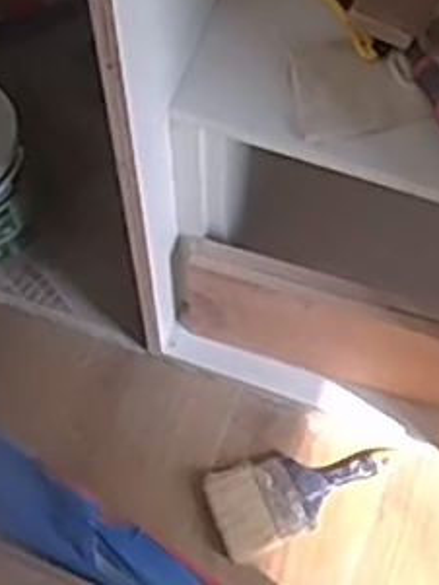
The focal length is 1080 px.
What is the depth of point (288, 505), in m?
1.320
